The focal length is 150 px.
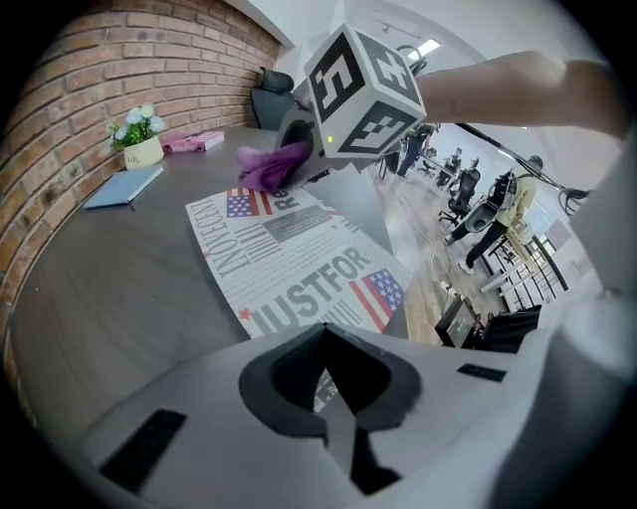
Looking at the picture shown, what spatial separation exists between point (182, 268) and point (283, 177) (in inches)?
6.63

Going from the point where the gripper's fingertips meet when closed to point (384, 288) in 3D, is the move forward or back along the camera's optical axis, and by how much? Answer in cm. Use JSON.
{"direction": "forward", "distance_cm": 3.5}

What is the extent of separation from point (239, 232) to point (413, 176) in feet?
17.272

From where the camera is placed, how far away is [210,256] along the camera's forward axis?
0.395ft

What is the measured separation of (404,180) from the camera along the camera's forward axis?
3453 mm

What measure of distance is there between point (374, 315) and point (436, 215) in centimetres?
342.3

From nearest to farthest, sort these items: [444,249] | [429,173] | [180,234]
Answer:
[180,234]
[444,249]
[429,173]

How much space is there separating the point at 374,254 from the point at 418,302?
4.313ft

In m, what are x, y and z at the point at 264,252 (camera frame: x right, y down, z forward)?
(-0.055, 0.000, 0.140)

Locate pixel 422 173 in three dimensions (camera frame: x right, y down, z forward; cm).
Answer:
(303.0, -235.0, 369.8)

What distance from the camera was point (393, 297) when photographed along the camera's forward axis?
0.460 ft

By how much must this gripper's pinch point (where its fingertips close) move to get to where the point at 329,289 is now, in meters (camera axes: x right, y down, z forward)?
(0.000, -0.019, 0.022)

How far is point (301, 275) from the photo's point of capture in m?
0.134

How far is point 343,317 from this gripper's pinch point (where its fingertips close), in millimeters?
14

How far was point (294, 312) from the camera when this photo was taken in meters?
0.111

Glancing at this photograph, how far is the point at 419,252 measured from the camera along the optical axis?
1.618 meters

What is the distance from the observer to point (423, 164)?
353.6cm

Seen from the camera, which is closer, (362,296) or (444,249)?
(362,296)

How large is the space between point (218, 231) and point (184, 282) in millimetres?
70

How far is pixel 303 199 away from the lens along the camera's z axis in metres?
0.213

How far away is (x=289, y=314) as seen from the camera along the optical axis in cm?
10.9

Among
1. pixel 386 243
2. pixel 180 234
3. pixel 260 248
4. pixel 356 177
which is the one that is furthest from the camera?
pixel 356 177

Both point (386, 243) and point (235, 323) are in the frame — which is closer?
point (235, 323)

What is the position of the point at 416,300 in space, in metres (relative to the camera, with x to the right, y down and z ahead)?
(0.829, 0.426, 1.146)

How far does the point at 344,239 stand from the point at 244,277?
118 millimetres

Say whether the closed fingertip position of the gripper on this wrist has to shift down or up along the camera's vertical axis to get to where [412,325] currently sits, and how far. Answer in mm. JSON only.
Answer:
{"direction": "down", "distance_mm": 514}

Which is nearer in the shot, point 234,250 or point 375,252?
point 234,250
